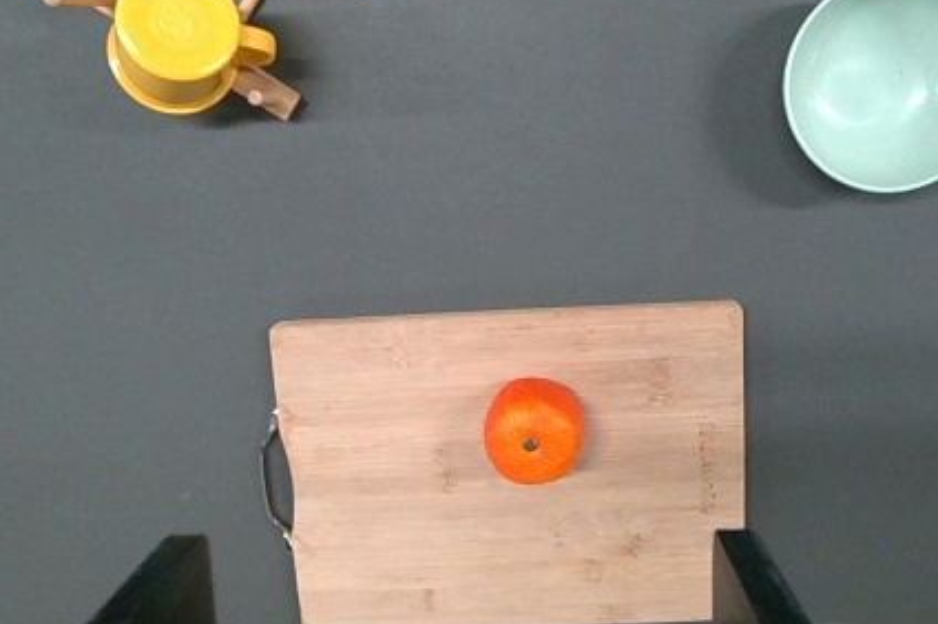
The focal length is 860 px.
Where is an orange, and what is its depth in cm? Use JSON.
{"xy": [536, 414], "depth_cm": 55.4}
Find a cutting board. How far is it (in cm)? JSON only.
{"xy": [412, 536], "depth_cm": 62.7}
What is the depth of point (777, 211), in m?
0.59
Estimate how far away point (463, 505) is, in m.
0.62
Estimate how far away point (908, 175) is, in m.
0.55
